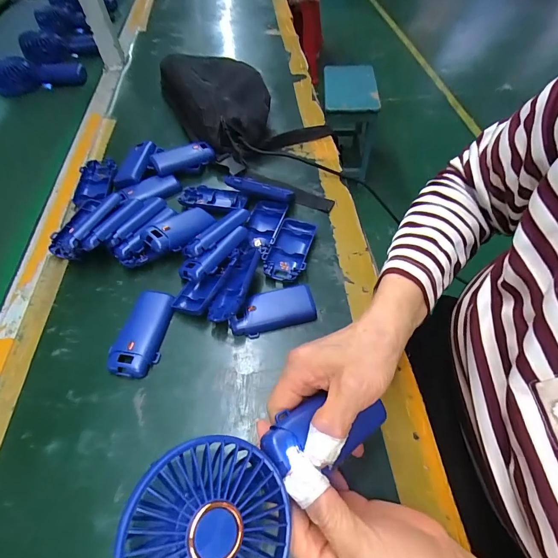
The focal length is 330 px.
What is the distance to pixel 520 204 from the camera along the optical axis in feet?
0.864

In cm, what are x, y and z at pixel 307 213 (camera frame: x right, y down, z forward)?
(3.9, -9.0, 45.2)

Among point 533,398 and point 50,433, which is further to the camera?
point 50,433

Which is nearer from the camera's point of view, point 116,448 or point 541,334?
point 541,334

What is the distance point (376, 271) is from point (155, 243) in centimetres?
26.4

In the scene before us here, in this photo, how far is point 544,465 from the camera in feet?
0.609

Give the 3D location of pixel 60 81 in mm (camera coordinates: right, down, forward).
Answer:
(-485, -436, 726)

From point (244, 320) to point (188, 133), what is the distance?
0.381m

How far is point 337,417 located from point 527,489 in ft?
0.371

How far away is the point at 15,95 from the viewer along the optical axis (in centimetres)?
71.7

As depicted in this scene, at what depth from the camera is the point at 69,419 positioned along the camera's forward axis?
301 millimetres

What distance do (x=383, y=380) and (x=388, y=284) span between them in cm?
8.0

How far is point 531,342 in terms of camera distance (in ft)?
0.647

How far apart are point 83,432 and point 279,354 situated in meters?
0.191

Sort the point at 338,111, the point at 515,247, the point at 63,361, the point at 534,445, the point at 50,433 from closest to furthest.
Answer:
the point at 534,445, the point at 515,247, the point at 50,433, the point at 63,361, the point at 338,111

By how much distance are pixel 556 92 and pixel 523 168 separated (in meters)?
0.053

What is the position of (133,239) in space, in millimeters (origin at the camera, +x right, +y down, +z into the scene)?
(-176, -48, 396)

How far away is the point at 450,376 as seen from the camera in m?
0.361

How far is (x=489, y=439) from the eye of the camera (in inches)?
9.27

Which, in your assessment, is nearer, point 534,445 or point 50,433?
point 534,445

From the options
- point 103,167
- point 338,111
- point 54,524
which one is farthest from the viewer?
point 338,111

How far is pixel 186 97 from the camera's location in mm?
518

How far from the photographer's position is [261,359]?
0.332 meters
